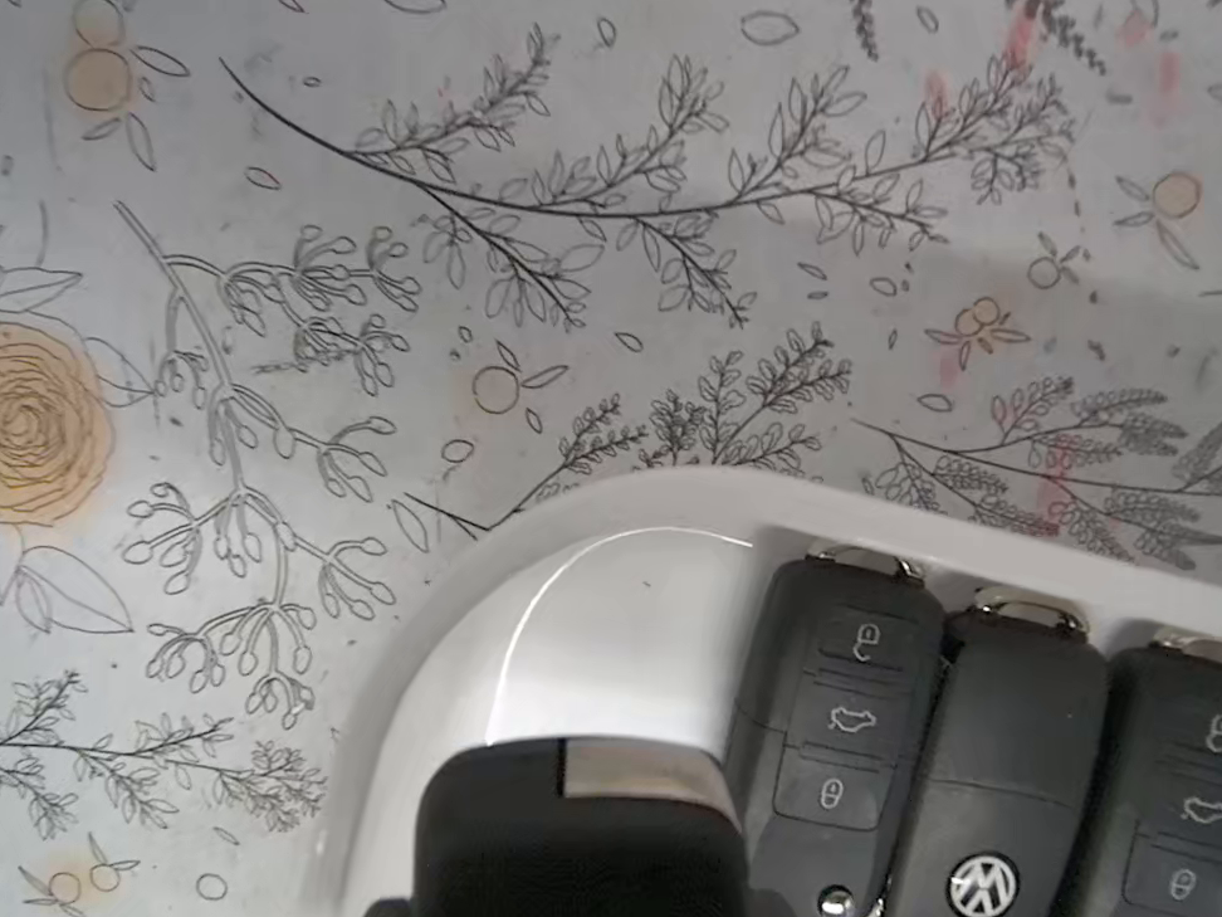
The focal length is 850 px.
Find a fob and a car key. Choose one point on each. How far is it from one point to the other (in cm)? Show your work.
Fob: at (1007, 756), depth ~ 15.6 cm
Car key: at (1199, 725), depth ~ 15.7 cm
Offset across the image ~ 3.6 cm
Depth offset = 15.7 - 15.6 = 0.1 cm
Straight-line distance = sqrt(offset across the image**2 + depth offset**2) = sqrt(3.6**2 + 0.1**2) = 3.6 cm
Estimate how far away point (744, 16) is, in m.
0.160
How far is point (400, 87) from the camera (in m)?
0.163
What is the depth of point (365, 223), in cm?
16.6
